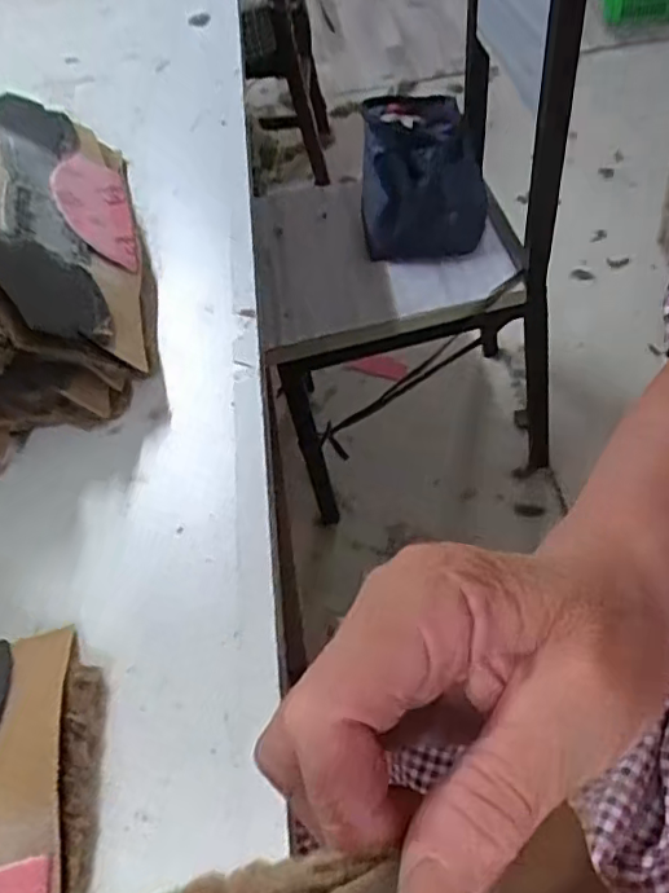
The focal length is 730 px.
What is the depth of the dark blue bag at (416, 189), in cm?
104.8
